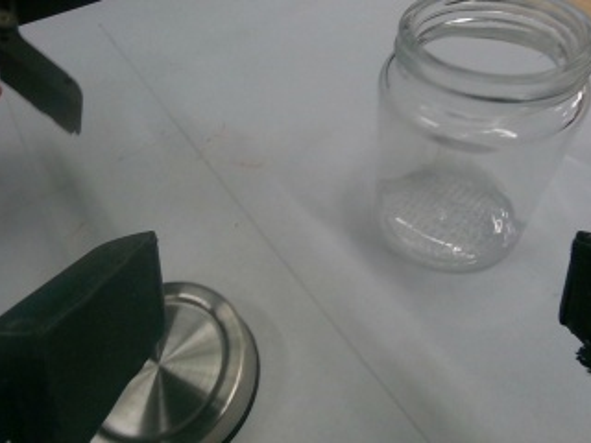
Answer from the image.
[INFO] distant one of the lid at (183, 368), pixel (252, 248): Pixel (252, 248)
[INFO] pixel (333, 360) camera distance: 167 mm
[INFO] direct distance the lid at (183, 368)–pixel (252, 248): 70 mm
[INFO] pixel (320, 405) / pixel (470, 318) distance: 74 mm
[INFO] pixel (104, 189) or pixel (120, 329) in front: Pixel (120, 329)
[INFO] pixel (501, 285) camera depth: 177 mm
